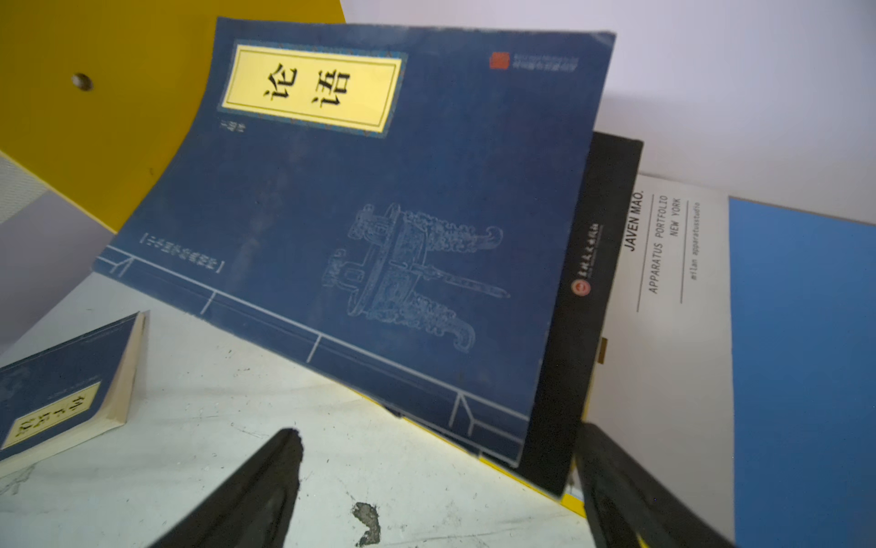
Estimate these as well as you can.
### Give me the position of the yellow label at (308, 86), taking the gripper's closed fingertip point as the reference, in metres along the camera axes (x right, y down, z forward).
(-0.055, -0.126, 0.044)

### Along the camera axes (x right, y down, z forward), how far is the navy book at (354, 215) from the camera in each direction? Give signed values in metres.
(-0.030, -0.018, 0.117)

